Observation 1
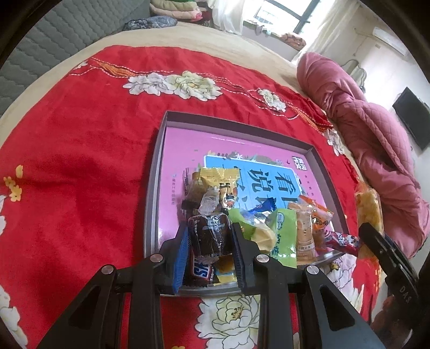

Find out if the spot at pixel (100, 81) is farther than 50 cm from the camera No.
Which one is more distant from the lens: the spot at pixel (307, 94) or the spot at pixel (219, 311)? The spot at pixel (307, 94), I'd say.
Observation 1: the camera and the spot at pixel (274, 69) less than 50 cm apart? No.
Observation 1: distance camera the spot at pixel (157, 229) About 15.6 cm.
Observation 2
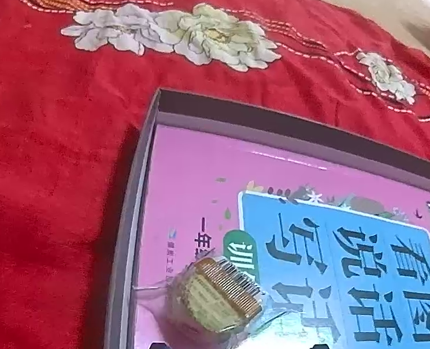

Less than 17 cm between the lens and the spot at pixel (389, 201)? No.
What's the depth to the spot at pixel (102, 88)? 24.8 cm from the camera.
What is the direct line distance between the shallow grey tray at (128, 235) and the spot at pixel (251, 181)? approx 9.8 cm
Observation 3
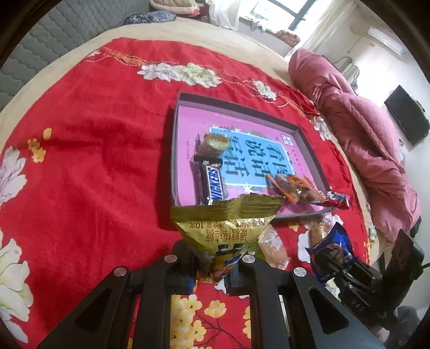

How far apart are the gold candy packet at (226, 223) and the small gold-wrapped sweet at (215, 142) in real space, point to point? Close to 18.0 cm.
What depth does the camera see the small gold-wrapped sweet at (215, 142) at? Depth: 22.6 cm.
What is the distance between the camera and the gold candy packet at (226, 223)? Approximately 6.2 cm.
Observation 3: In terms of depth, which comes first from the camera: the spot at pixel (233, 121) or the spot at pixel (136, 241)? The spot at pixel (136, 241) is closest.
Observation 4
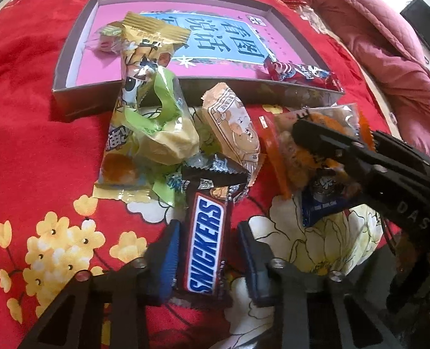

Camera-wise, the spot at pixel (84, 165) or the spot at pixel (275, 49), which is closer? The spot at pixel (84, 165), by the look of it.
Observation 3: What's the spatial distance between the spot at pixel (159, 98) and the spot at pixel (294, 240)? approx 33.0 cm
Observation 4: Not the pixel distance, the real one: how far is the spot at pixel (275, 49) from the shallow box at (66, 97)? My estimate is 25.8 cm.
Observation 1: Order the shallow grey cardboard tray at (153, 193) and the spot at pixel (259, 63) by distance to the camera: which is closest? The closer one is the shallow grey cardboard tray at (153, 193).
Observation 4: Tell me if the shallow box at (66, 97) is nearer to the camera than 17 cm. Yes.
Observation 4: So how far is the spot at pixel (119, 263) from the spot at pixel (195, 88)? Approximately 12.5 cm.
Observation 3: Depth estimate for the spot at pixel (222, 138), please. I'd say 23.2 cm.
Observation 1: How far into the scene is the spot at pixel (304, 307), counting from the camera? It's about 4.9 cm away.
